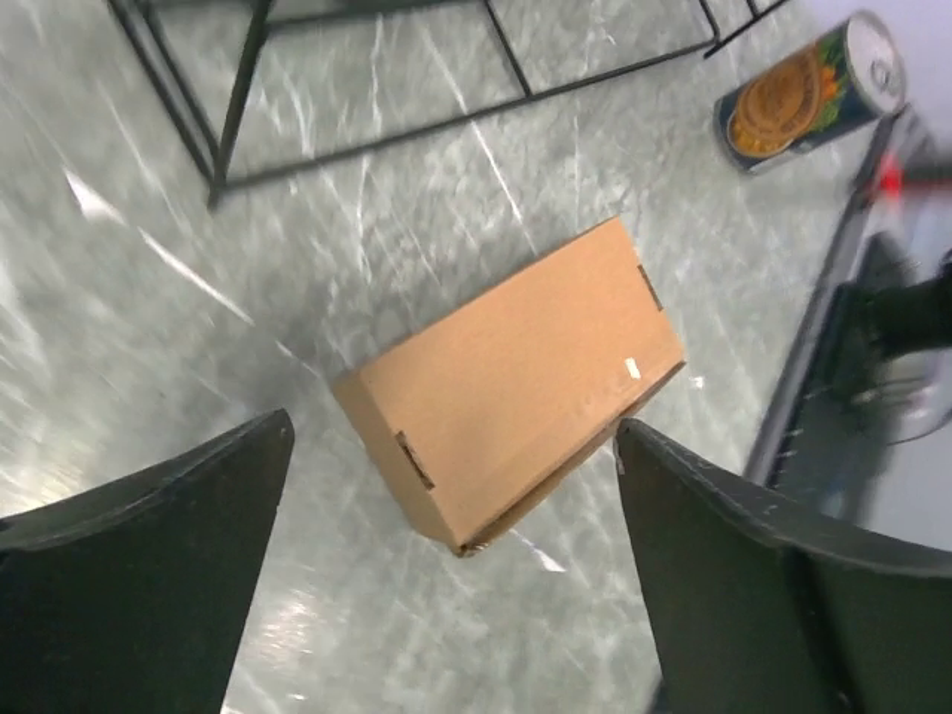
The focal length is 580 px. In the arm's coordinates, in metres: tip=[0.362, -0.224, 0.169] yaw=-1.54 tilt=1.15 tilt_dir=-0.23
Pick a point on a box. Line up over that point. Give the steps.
Box: pixel (513, 380)
Going straight down, the gripper lands at: (304, 450)
Error right in the image ≈ 0.087 m
Error up in the image ≈ 0.034 m
Image right, in the arm's axes = (cos(yaw), sin(yaw)) = (cos(-1.54), sin(-1.54)) = (0.031, -1.000)
Image up, in the arm's axes = (-sin(yaw), cos(yaw)) = (1.000, 0.031)
Move = error right · image right + error up · image up = 0.087 · (0.031, -1.000) + 0.034 · (1.000, 0.031) = (0.037, -0.086) m
New position = tip + move = (0.362, -0.224) + (0.037, -0.086) = (0.399, -0.310) m
Length of the move = √(0.037² + (-0.086)²) = 0.094 m
Lined up before moving (within 0.02 m)? 0.094 ≥ 0.02, so no
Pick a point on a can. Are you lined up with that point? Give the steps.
Can: pixel (811, 89)
Going straight down, the gripper lands at: (304, 450)
Error right in the image ≈ 0.315 m
Error up in the image ≈ 0.256 m
Image right, in the arm's axes = (cos(yaw), sin(yaw)) = (cos(-1.54), sin(-1.54)) = (0.031, -1.000)
Image up, in the arm's axes = (-sin(yaw), cos(yaw)) = (1.000, 0.031)
Move = error right · image right + error up · image up = 0.315 · (0.031, -1.000) + 0.256 · (1.000, 0.031) = (0.266, -0.307) m
New position = tip + move = (0.362, -0.224) + (0.266, -0.307) = (0.628, -0.531) m
Length of the move = √(0.266² + (-0.307)²) = 0.406 m
Lined up (within 0.02 m)? 0.406 ≥ 0.02, so no
